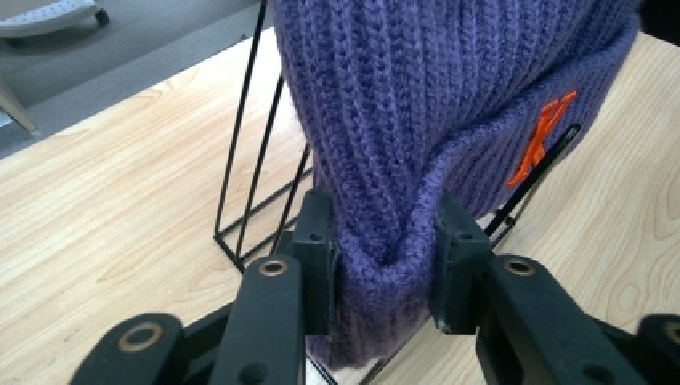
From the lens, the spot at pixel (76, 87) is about 123.4 centimetres away.
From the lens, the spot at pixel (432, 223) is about 8.6 centimetres away.
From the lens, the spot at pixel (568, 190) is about 30.8 centimetres away.
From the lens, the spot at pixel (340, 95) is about 7.4 centimetres away.
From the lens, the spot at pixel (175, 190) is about 30.8 centimetres away.
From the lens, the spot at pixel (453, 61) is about 7.8 centimetres away.
